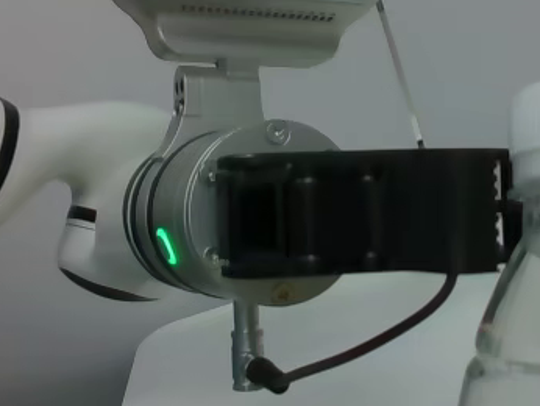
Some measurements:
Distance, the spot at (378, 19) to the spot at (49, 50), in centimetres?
Best guess: 22.6 centimetres.
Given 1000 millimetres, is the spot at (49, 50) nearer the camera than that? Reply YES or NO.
YES
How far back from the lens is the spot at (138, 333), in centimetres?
Somewhere near 73.7 centimetres.
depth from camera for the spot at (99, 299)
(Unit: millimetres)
Estimated at 726 millimetres.
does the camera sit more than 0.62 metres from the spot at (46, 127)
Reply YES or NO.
NO
